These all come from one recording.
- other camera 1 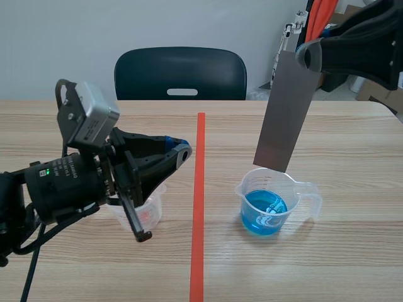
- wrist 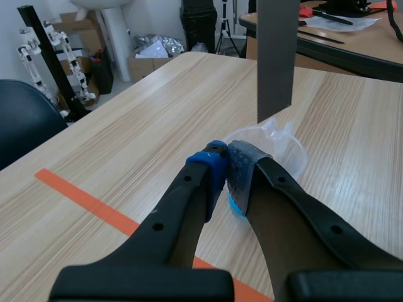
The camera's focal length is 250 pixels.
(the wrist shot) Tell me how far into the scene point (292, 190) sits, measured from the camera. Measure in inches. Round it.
3 inches
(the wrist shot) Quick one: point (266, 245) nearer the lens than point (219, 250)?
Yes
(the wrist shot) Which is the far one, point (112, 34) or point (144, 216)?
Point (112, 34)
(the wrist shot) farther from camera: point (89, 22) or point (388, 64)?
Point (89, 22)
